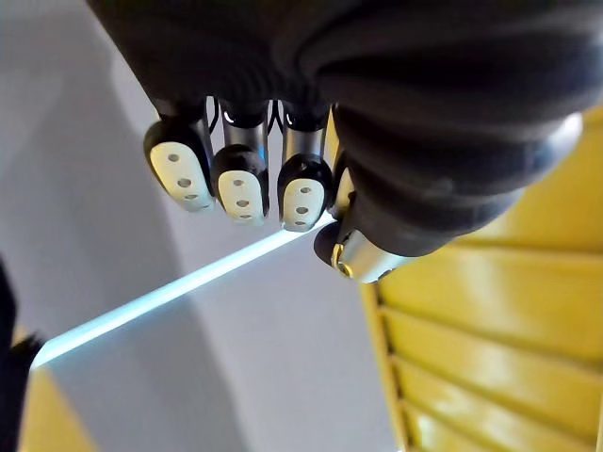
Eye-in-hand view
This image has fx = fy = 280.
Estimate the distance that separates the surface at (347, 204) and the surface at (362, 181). about 2.3 cm
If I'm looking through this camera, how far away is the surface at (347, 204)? about 8.7 cm
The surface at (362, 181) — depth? about 6.4 cm
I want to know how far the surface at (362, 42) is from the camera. about 4.4 cm
